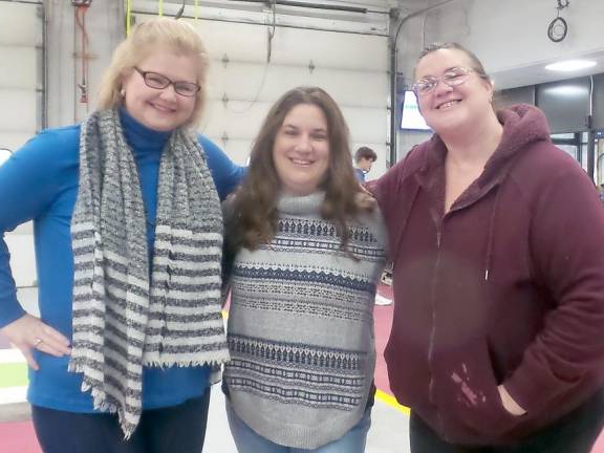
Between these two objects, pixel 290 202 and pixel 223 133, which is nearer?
pixel 290 202

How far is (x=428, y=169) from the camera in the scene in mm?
1736

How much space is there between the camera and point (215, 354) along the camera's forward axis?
1.68 meters

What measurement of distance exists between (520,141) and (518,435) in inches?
27.2

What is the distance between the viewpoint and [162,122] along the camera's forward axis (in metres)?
1.65

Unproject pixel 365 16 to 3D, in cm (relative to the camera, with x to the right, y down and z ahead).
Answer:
(97, -321, 1014)

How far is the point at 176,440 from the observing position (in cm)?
169

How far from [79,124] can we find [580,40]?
24.9ft

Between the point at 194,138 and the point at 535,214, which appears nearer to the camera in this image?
the point at 535,214

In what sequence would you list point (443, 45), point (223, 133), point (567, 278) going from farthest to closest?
point (223, 133) > point (443, 45) > point (567, 278)

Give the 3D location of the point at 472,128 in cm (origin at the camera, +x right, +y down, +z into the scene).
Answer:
(41, -24, 162)

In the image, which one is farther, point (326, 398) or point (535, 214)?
point (326, 398)

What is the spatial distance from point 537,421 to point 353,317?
1.70ft

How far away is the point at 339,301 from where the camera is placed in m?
1.78

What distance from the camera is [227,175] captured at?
6.61 ft

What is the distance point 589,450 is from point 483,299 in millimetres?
489

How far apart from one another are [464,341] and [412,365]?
0.60 ft

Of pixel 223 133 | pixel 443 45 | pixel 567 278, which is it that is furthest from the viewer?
pixel 223 133

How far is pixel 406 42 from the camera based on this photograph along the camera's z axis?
1045cm

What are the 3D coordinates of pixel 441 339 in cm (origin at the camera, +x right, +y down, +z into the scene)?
(33, 27, 157)

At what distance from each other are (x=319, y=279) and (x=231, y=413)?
48cm

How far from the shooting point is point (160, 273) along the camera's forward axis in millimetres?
1581

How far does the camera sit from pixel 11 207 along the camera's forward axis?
5.03 feet
